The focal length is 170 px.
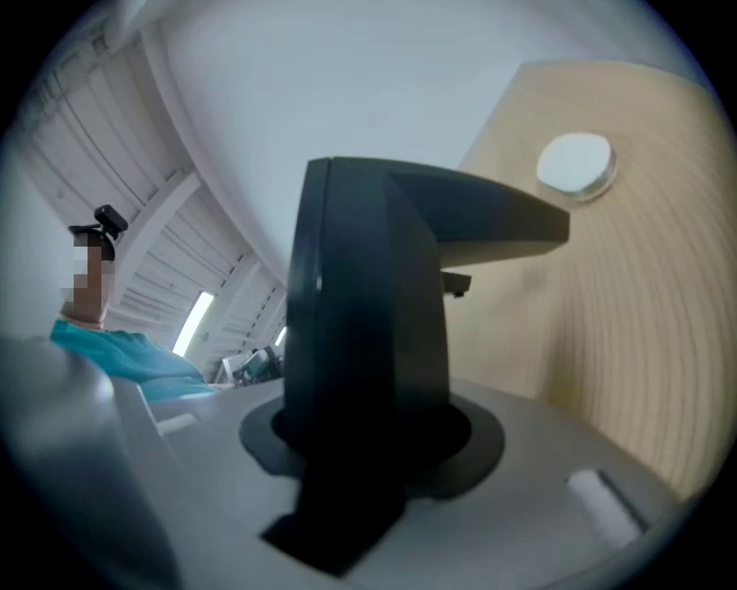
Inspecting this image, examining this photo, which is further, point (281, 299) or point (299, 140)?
point (281, 299)

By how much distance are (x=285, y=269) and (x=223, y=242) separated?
1.07 meters

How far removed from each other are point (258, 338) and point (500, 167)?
4.11 meters

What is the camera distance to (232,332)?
2579mm

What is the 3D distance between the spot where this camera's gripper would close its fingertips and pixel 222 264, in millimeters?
2703

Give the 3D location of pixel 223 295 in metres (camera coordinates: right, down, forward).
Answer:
(-2.048, 0.068, 2.010)

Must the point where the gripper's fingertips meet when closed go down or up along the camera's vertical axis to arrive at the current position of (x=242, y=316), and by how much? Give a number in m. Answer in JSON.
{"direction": "down", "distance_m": 0.417}

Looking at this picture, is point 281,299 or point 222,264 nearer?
point 222,264

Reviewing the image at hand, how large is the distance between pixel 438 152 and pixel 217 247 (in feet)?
8.01

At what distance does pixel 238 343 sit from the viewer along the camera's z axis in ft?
9.48

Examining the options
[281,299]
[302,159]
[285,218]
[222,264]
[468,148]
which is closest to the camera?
[468,148]

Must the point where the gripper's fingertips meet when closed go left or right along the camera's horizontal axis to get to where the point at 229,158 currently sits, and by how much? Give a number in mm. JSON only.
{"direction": "left", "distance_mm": 967}

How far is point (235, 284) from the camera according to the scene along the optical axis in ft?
6.86

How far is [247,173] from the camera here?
3.068 feet

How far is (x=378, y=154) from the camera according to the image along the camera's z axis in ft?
1.98

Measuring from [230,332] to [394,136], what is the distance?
11.499 ft

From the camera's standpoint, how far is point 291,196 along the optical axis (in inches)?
40.93

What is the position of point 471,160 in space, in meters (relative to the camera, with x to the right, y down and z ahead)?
(0.286, -0.369, 0.386)

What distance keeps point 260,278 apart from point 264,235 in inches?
55.82

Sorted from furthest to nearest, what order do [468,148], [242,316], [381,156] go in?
[242,316]
[381,156]
[468,148]

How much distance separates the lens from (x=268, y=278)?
3.17m

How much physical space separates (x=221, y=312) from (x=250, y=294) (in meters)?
0.88

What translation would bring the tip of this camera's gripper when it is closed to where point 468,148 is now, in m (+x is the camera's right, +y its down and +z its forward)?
(0.331, -0.528, 0.332)

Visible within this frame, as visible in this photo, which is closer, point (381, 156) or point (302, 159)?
point (381, 156)

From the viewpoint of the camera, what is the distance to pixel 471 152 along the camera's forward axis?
1.326 ft

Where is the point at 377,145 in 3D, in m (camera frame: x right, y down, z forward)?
(0.025, -0.567, 0.566)

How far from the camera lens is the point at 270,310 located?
3.40m
